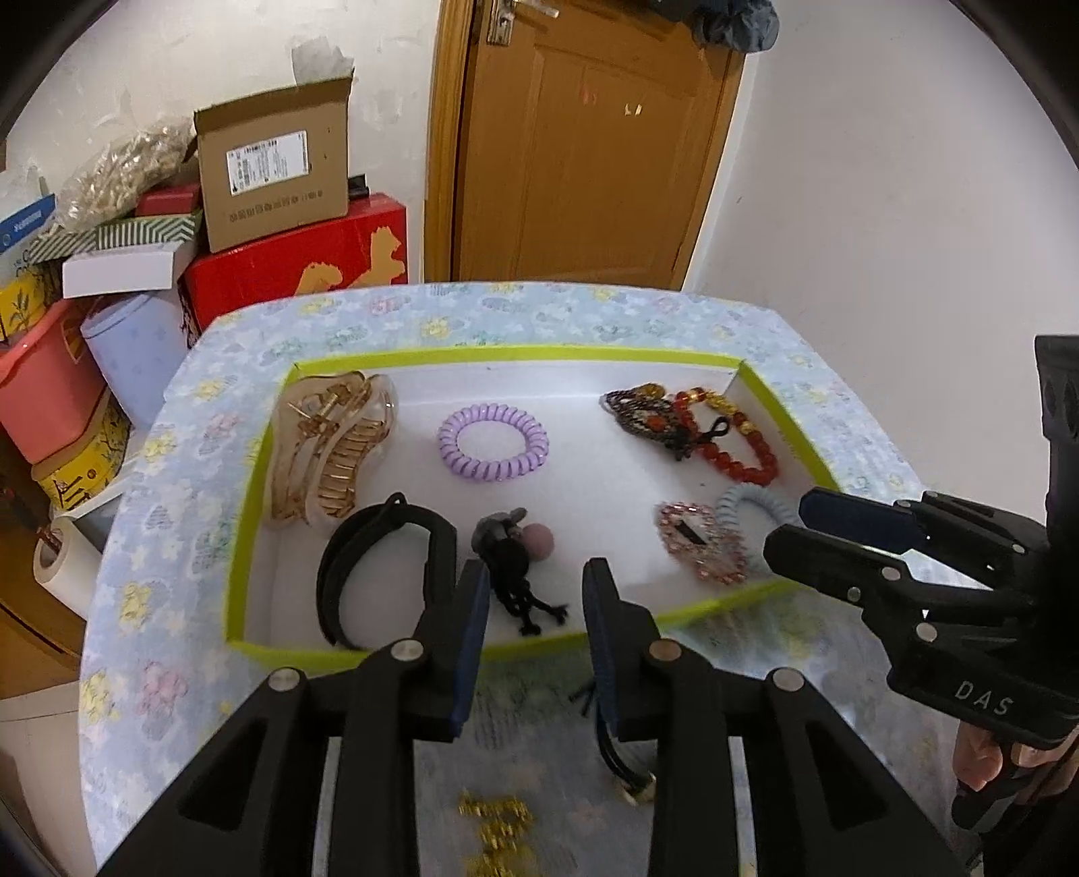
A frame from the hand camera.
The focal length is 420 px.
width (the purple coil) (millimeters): 55
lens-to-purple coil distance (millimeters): 194
